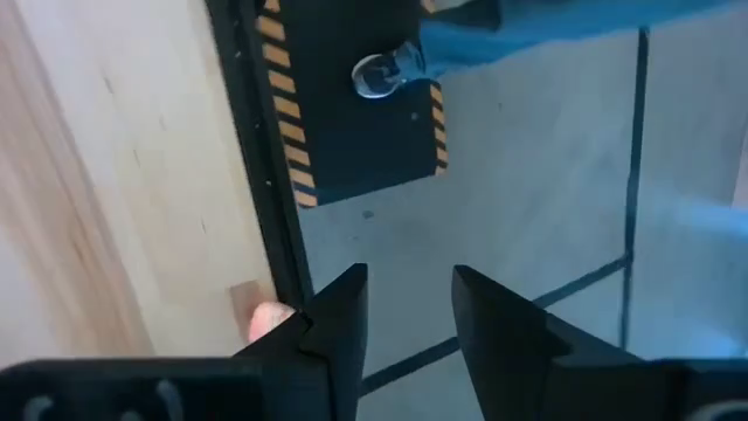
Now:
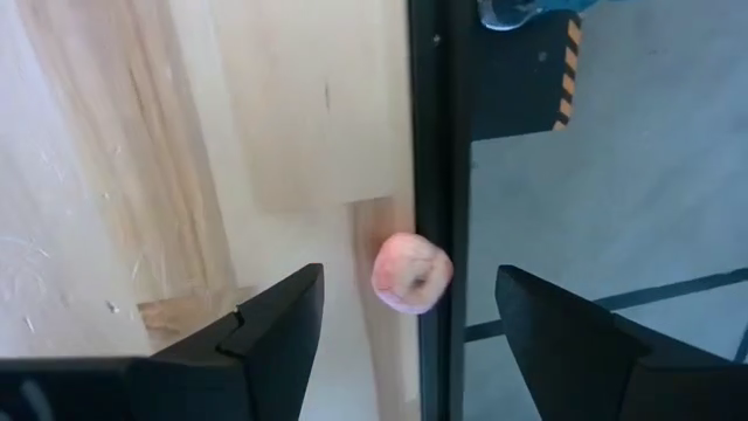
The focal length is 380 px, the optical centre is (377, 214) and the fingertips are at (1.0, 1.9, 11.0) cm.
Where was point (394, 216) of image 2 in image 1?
[259, 292]
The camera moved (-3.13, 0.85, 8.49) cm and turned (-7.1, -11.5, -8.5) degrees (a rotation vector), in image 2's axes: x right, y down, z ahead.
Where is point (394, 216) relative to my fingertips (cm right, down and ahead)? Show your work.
In image 1: (259, 292)
Lens distortion: small
Without the rotation = (259, 292) rotated by (7.1, 11.5, 8.5) degrees = (334, 230)
Parallax in x = 334 − 394 = -60 px
Pixels from centre = 334 − 377 = -43 px
Depth = (focal length × move right − pixels from centre × move ahead) ÷ parallax = (380 × (-3.13) − (-43) × 8.49) ÷ (-60) = (-1189.4 − (-365.07)) ÷ (-60) = -824.33 ÷ (-60) = 13.7 cm
Right of the camera = (x − centre x) × depth ÷ focal length = (394 − 377) × 13.7 ÷ 380 = 0.6 cm
Down from the camera = (y − centre y) × depth ÷ focal length = (216 − 214) × 13.7 ÷ 380 = 0.1 cm
Offset = (right, down, depth) − fingertips = (0.6, 0.1, 13.7) − (1.0, 1.9, 11.0) = (-0.4, -1.8, 2.7) cm
Would closing now pinch that exact spot? no
